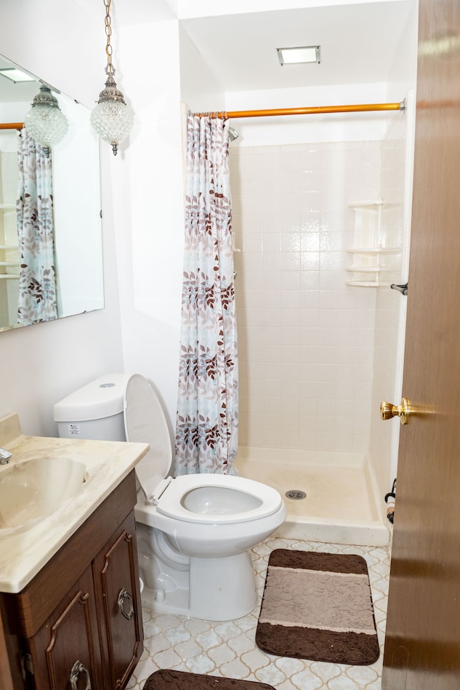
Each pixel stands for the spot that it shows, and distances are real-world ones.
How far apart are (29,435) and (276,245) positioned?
200 centimetres

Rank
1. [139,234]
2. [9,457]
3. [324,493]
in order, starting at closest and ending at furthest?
1. [9,457]
2. [139,234]
3. [324,493]

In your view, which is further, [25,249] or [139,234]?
[139,234]

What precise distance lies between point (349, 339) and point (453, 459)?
2440 mm

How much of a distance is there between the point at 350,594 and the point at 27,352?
1.62 m

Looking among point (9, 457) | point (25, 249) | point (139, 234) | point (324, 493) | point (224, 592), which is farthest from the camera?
point (324, 493)

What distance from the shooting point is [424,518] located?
103 centimetres

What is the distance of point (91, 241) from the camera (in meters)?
2.16

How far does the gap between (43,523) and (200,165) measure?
5.47 feet

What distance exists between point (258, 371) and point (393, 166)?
1.50 meters

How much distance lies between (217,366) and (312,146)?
157cm

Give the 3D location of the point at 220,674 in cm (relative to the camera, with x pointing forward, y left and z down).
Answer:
(175, 3, 112)

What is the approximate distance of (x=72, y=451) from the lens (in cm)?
153

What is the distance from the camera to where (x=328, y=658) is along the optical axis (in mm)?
1802

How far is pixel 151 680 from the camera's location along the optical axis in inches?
67.5

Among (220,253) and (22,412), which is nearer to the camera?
(22,412)

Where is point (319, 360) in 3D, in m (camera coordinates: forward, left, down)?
(3.31, -0.58, 0.10)

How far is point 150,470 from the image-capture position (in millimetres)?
2078

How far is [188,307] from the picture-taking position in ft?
7.67

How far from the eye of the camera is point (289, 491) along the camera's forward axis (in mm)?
3023

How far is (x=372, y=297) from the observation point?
3.16 m

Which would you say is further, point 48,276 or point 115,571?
point 48,276

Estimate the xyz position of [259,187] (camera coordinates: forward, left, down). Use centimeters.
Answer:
(319, -18, -97)
